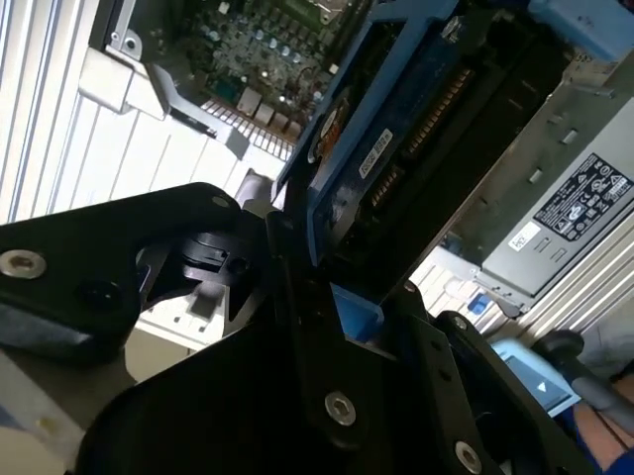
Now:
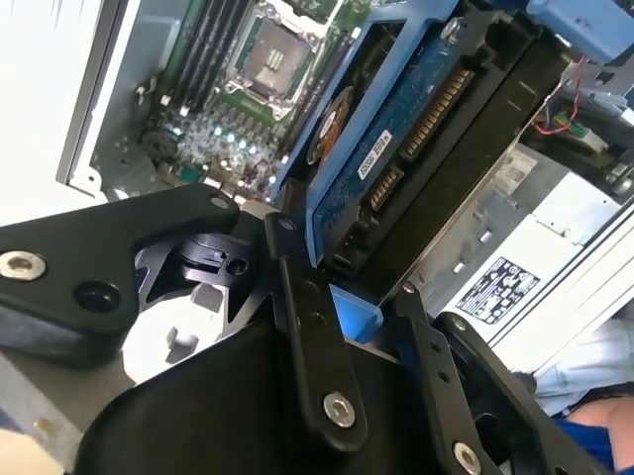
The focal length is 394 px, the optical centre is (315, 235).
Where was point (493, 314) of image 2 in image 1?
[576, 227]
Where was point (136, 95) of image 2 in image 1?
out of view
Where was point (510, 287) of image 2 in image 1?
[599, 193]
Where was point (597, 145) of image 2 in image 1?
out of view
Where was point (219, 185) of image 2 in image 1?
[258, 101]
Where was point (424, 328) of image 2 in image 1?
on the gripper
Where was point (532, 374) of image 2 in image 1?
[580, 332]
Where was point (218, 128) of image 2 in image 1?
[260, 31]
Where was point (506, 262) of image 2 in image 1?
[598, 161]
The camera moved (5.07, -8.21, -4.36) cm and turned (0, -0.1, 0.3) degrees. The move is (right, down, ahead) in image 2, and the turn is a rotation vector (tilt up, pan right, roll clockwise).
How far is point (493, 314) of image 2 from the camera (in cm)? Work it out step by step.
Same point in image 1: (576, 227)
Lens distortion: small
Corrected for the turn = (576, 227) rotated by (0, 0.1, -0.3) degrees = (577, 226)
Shift in y = 226 − 314 = -88 px
Pixels from centre = 226 − 235 = -9 px
Depth = (focal length × move down − pixels from centre × move ahead) ÷ shift = (394 × (-8.21) − (-9) × (-4.36)) ÷ (-88) = (-3234.74 − 39.24) ÷ (-88) = -3273.98 ÷ (-88) = 37.2 cm
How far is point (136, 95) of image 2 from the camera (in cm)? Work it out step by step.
Same point in image 1: out of view, so can't triangulate
Estimated depth ≈ 36.7 cm
